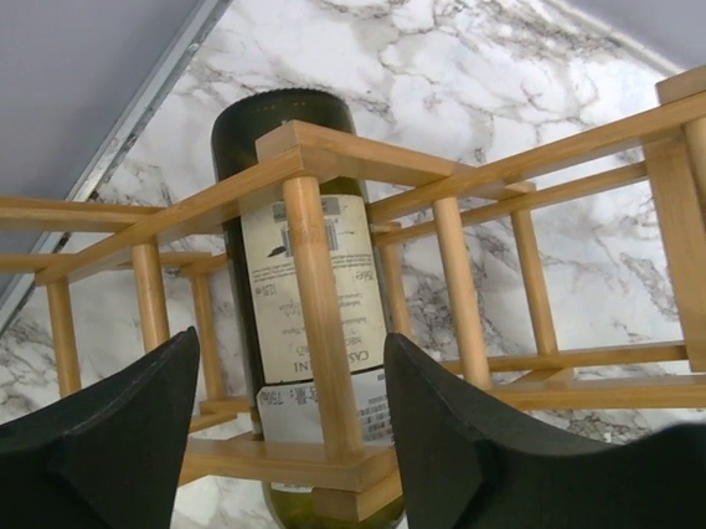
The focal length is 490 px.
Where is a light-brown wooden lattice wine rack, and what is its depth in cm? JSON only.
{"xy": [354, 479], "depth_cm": 15.2}
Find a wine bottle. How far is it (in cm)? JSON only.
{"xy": [282, 394], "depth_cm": 20.9}
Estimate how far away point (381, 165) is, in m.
0.20
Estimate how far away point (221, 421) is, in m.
0.36
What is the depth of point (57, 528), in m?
0.07
